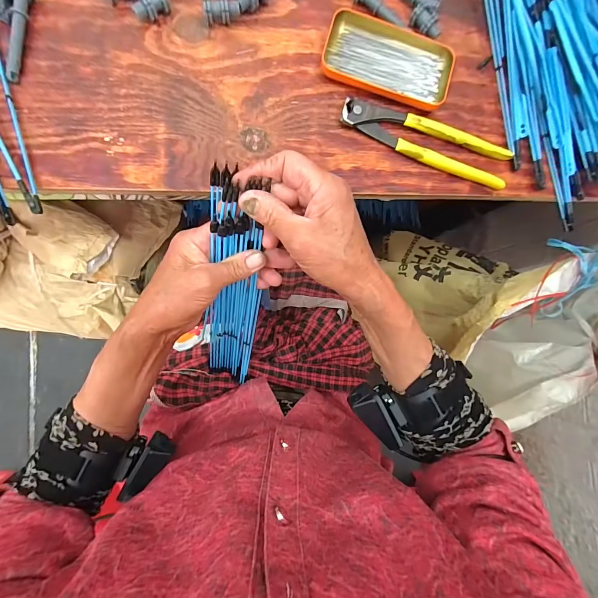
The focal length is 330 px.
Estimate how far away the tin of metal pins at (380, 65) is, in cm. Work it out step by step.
Opposite edges: (326, 39), (450, 81)
Physical size parallel to the image plane ≈ 14.7 cm
Size in the image = √((450 − 326)² + (81 − 39)²) = 131 px
Distance = focal length × physical size / size in the image = 330 × 14.7 / 131 = 37.0 cm
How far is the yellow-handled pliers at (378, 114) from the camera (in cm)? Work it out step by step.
Opposite edges: (339, 119), (503, 180)
Physical size parallel to the image plane ≈ 19.8 cm
Size in the image = √((503 − 339)² + (180 − 119)²) = 175 px
Distance = focal length × physical size / size in the image = 330 × 19.8 / 175 = 37.3 cm
